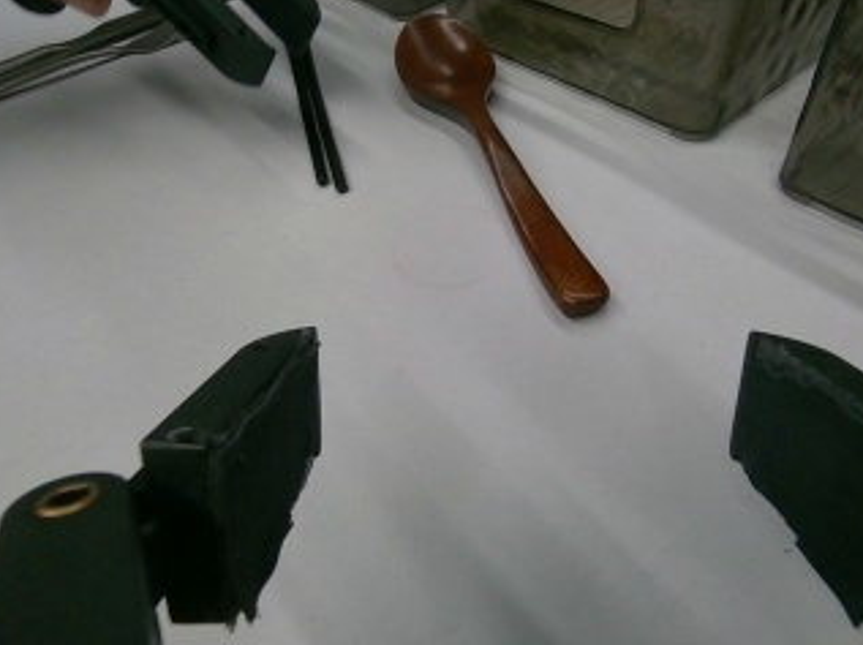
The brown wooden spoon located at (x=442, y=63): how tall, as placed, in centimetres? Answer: Approx. 2.4 centimeters
